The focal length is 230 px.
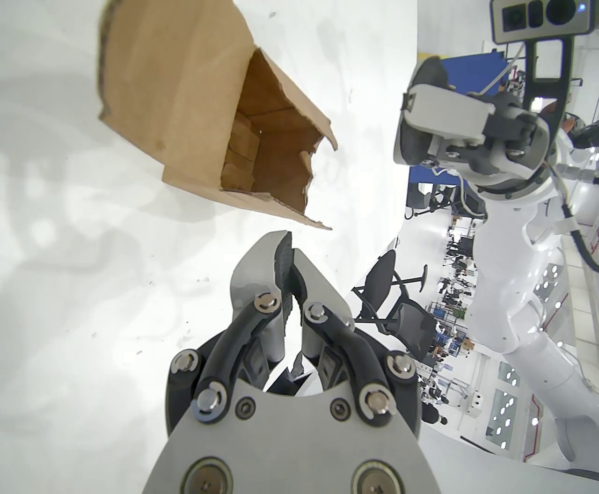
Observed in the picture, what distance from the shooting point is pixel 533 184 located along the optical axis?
17.4cm

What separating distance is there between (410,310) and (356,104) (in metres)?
1.64

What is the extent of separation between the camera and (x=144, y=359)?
195mm

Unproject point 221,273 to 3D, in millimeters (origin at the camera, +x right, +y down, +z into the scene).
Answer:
(-74, 22, 234)

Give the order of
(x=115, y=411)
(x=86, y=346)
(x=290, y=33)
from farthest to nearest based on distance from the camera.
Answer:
(x=290, y=33) > (x=115, y=411) > (x=86, y=346)

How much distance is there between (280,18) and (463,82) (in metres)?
1.32

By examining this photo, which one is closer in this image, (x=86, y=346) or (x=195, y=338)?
(x=86, y=346)

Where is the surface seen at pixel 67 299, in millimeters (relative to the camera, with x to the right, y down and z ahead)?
(-153, 32, 143)

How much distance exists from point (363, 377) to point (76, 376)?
0.21 m

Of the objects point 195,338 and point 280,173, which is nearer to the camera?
point 280,173

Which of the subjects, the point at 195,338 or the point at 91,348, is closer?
the point at 91,348

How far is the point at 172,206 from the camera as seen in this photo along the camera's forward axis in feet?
0.59

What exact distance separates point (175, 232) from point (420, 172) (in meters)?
1.50

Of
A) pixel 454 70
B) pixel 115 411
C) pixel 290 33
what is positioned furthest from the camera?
pixel 454 70

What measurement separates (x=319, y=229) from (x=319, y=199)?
0.05 meters

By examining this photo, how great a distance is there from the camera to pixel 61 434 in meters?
0.15

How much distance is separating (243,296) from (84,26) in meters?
0.18

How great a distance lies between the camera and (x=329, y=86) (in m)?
0.28

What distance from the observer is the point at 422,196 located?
7.376 feet

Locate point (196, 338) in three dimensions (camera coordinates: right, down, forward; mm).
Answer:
(-99, 90, 232)

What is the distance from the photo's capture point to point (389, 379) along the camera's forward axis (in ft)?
0.22

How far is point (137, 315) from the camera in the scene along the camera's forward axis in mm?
181

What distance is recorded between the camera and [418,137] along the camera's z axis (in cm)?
12.8
